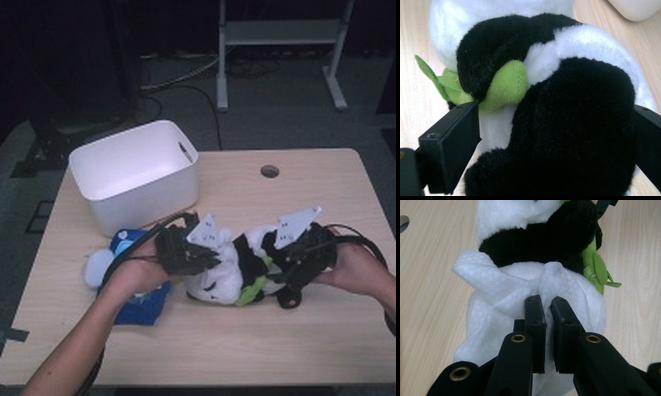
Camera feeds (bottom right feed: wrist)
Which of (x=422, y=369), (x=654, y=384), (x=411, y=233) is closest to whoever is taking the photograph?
(x=654, y=384)

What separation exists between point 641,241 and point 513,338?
25.4cm

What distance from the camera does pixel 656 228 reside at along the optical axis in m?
0.25

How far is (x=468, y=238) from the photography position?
0.30 m

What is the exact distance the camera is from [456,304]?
26.6 cm

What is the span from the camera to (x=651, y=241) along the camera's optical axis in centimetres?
24.2

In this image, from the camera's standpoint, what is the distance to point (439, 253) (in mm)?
305

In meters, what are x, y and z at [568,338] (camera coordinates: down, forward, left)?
(0.017, 0.074, -0.016)

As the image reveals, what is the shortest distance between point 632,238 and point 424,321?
1.077 ft

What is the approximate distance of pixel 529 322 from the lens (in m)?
0.08

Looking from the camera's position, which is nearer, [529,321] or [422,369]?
[529,321]

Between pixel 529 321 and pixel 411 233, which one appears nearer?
pixel 529 321

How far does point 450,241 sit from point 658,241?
0.32 metres

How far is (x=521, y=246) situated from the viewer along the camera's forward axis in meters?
0.14

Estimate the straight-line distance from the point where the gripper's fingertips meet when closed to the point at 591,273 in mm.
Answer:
66

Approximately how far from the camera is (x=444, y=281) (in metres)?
0.28

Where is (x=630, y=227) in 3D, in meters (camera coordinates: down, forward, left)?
(-0.102, 0.254, -0.144)

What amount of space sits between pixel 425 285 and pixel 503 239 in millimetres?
211

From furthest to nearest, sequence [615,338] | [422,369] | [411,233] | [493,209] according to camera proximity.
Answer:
[411,233] > [422,369] > [615,338] > [493,209]

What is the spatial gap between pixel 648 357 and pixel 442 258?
1.082ft

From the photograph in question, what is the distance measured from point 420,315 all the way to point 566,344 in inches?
10.59

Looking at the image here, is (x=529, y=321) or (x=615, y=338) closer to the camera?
(x=529, y=321)

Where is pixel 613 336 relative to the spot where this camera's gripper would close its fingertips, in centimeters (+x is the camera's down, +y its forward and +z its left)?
(3.9, 9.8, -9.0)

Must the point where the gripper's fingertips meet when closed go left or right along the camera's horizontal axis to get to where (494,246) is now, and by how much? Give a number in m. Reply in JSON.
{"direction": "left", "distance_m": 0.039}

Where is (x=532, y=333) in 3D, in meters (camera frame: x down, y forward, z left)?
(0.015, 0.075, -0.001)

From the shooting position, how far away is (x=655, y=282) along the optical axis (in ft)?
0.73

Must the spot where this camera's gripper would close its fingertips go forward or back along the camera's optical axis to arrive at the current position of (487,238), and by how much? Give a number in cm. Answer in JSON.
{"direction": "forward", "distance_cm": 3.1}
